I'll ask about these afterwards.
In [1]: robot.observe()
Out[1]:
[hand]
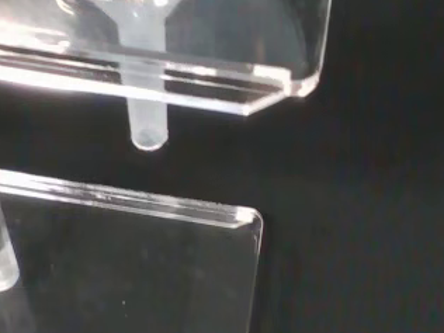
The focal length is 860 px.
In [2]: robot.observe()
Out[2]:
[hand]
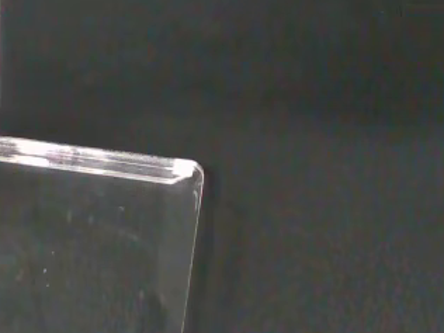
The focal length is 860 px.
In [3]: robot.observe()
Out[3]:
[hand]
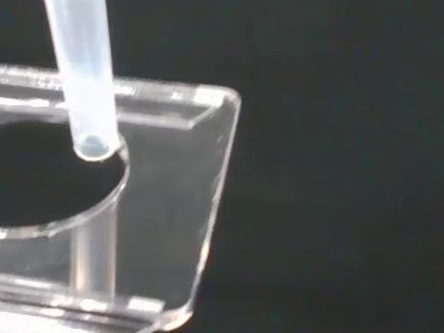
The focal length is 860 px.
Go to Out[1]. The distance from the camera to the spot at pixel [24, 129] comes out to 37 cm.
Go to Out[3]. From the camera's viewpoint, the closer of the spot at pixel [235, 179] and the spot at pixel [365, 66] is the spot at pixel [235, 179].
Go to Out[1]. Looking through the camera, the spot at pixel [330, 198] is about 37 cm away.
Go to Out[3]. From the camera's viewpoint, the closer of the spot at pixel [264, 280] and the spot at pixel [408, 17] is the spot at pixel [264, 280].
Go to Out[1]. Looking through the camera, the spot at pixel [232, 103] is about 16 cm away.
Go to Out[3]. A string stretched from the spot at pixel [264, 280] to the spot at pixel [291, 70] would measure 20 cm.
